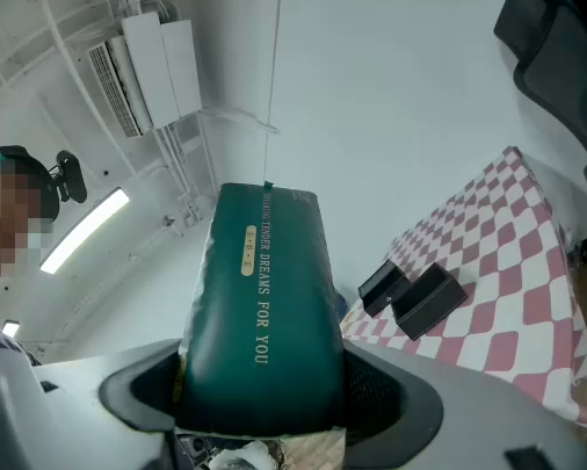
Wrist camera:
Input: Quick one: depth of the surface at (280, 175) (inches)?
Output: 68.3
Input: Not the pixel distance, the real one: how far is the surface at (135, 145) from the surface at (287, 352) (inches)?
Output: 95.5
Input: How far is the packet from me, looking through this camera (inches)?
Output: 3.7
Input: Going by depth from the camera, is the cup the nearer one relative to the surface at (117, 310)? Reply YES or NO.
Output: cup not visible
